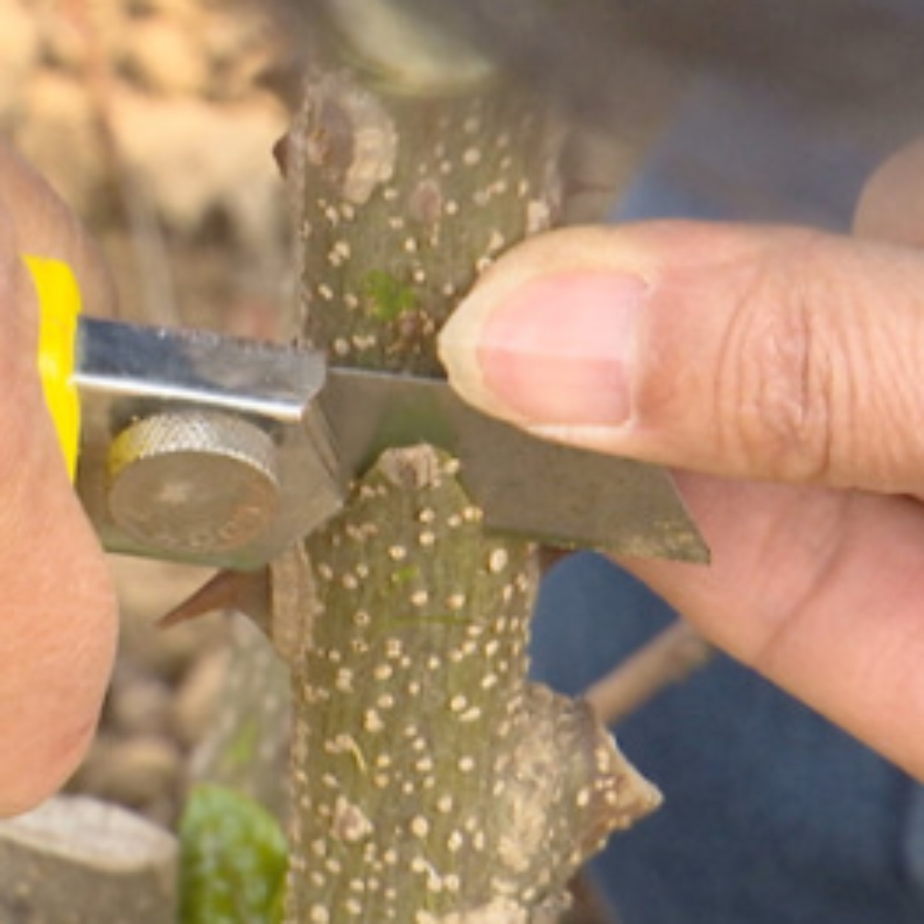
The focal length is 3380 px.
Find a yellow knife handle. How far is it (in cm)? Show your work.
Pixel: (57, 348)
Endpoints: (50, 260), (71, 481)
Size in the image = sqrt((71 - 50)^2 + (481 - 260)^2) = 222 px
Actual size: about 1.9 cm
Depth = focal length * actual size / size in the image = 3380 * 1.9 / 222 = 28.9 cm
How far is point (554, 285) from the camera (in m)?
0.30
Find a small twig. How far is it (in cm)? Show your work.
Pixel: (649, 673)
Endpoints: (593, 712), (701, 635)
Size in the image = sqrt((701 - 593)^2 + (712 - 635)^2) = 133 px
Actual size: about 1.7 cm
Depth = focal length * actual size / size in the image = 3380 * 1.7 / 133 = 43.2 cm
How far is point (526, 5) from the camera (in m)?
0.25
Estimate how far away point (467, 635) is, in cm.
31.7
